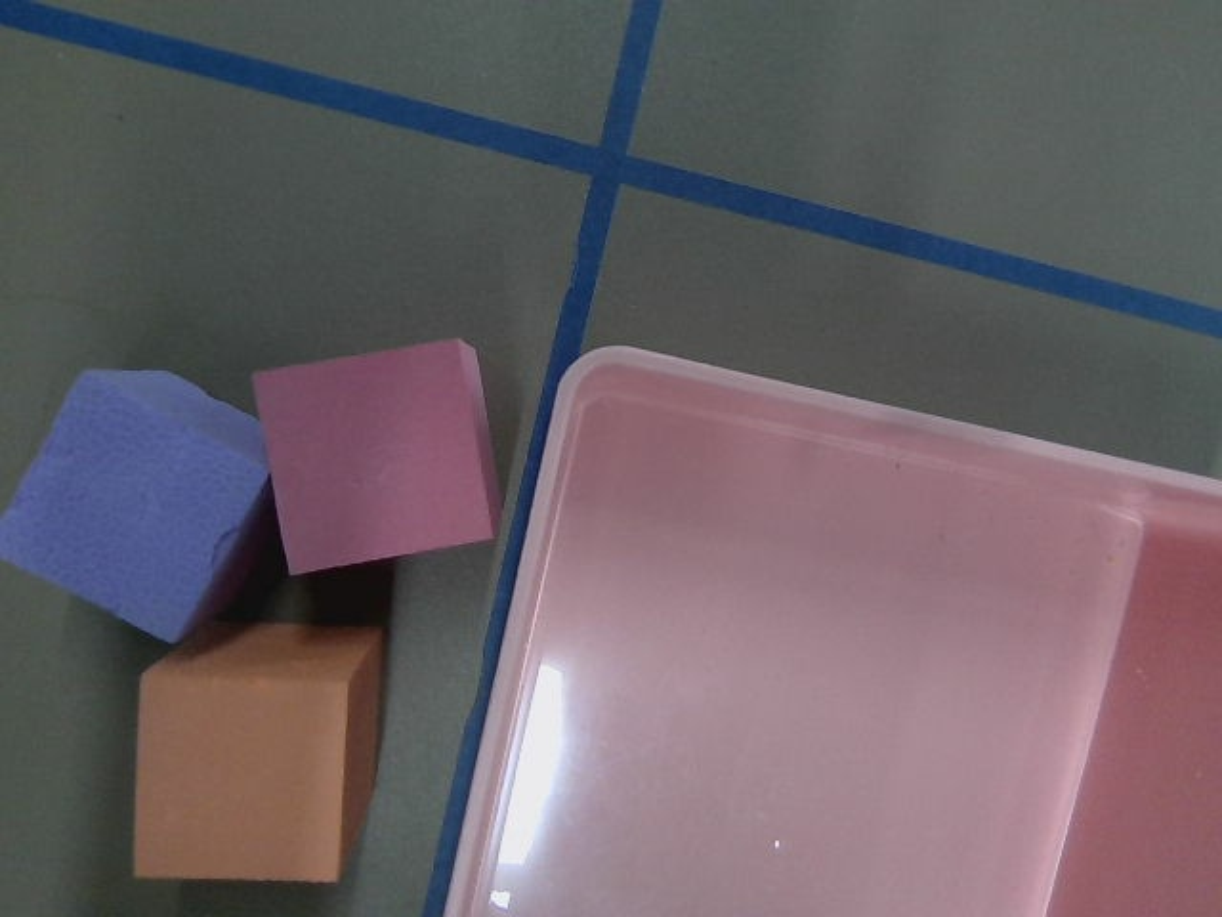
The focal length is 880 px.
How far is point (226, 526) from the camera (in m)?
0.25
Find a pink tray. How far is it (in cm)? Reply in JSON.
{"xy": [846, 658], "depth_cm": 32.6}
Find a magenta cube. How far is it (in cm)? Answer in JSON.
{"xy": [379, 447], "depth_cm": 24.5}
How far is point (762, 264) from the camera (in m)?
0.31
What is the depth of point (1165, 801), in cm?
30.4
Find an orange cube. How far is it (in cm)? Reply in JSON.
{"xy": [256, 753], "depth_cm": 25.3}
